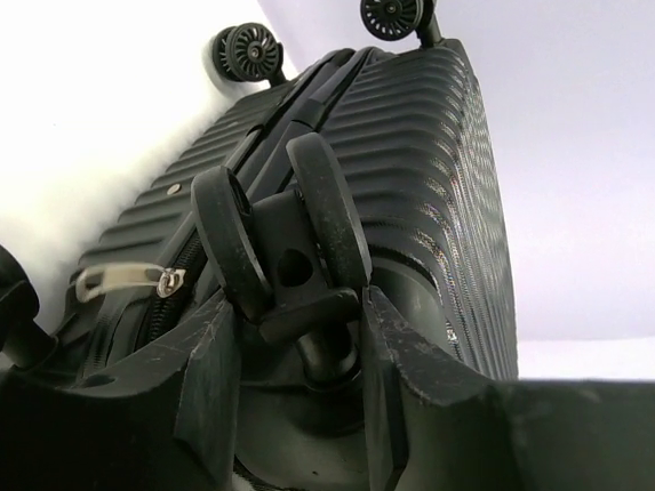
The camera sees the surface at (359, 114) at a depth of 25.9 centimetres.
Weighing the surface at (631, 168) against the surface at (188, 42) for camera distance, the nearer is the surface at (188, 42).
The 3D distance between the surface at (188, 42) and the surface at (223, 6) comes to 8.8 centimetres.
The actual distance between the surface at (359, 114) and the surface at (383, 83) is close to 3.9 centimetres.
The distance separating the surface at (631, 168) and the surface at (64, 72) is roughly 66.7 centimetres.
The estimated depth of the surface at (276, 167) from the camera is 23.3 centimetres.
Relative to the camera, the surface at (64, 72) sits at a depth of 28.0 centimetres.
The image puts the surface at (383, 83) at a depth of 28.2 centimetres.
